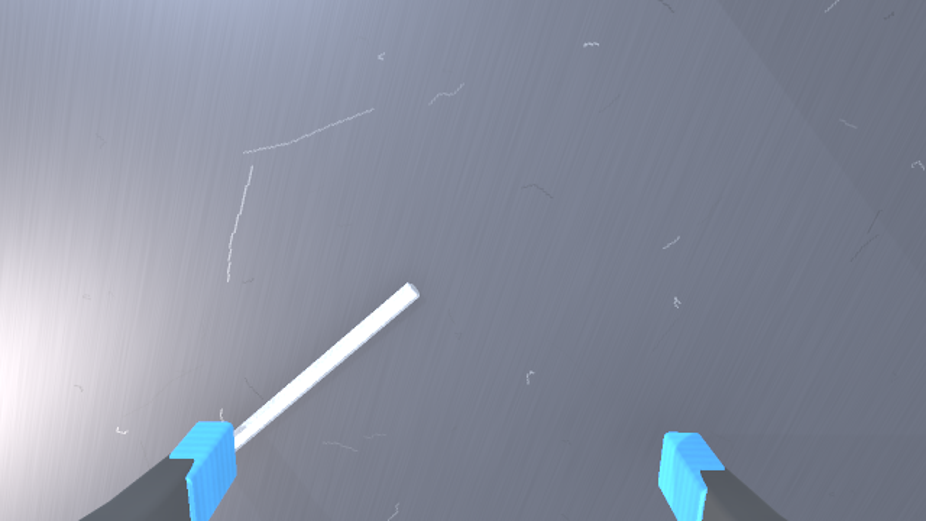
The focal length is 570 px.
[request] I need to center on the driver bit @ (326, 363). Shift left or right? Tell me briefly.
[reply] Left, I think.
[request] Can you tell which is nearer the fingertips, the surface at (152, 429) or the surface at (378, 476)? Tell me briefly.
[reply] The surface at (378, 476) — that one's closer.
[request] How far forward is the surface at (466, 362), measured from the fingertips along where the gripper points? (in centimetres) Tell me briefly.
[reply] It's 0.8 centimetres.
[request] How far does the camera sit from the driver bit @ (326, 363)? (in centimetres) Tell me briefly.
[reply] I'd estimate 13.0 centimetres.
